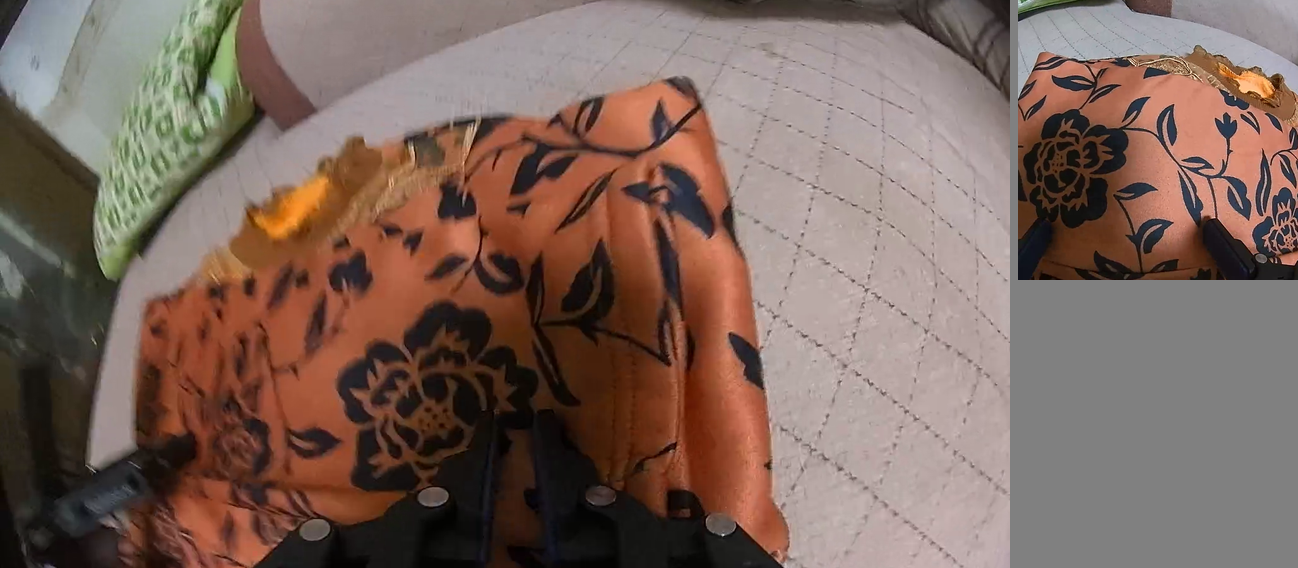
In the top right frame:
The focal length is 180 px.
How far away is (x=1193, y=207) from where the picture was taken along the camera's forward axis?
0.104m

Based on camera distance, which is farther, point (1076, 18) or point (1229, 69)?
point (1076, 18)

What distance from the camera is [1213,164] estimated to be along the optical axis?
119 mm

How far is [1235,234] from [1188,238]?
0.037 meters

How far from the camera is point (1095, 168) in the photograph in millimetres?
102

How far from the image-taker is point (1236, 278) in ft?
0.199

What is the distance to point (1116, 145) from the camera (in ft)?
0.361

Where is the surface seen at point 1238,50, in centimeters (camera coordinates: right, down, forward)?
(14.3, -15.6, 26.2)

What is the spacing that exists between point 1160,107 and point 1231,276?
0.113m

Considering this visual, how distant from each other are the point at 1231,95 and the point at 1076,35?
227 mm

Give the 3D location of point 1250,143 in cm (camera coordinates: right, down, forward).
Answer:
(7.6, 0.0, 13.3)

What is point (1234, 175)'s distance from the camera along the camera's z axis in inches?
4.73

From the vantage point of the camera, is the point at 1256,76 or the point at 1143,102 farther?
the point at 1256,76

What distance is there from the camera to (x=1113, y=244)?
8.5cm

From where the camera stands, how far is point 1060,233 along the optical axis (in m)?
0.084

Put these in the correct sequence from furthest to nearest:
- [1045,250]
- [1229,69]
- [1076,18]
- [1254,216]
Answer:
1. [1076,18]
2. [1229,69]
3. [1254,216]
4. [1045,250]

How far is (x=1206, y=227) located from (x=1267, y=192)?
6.5 centimetres

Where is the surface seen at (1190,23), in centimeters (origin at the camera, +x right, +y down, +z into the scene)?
(7.3, -22.8, 29.6)

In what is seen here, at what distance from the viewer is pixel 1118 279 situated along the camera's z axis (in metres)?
0.076

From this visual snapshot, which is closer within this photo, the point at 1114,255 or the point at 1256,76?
the point at 1114,255

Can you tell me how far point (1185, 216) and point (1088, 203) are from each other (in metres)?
0.058

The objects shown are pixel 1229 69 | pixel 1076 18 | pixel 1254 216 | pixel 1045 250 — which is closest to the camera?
pixel 1045 250

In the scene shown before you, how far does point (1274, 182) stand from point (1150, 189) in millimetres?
106
